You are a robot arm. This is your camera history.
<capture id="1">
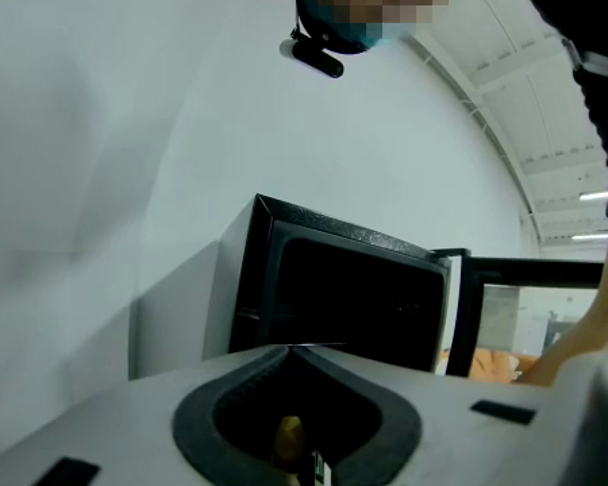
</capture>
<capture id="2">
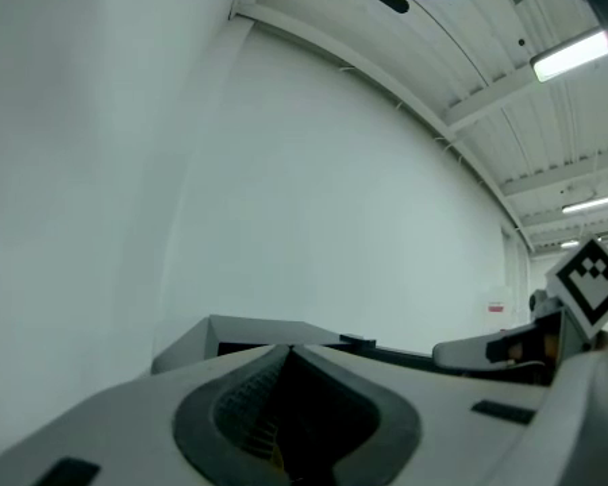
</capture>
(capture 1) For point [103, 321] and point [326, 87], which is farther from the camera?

Point [326, 87]

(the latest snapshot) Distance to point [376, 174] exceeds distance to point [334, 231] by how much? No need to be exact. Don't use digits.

Ten inches

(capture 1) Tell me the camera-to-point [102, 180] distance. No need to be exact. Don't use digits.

Twelve inches

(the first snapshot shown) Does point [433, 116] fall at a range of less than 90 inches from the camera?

Yes

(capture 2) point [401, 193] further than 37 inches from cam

Yes

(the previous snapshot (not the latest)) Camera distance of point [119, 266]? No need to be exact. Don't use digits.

Thirteen inches

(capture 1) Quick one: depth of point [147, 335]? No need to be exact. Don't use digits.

Fourteen inches

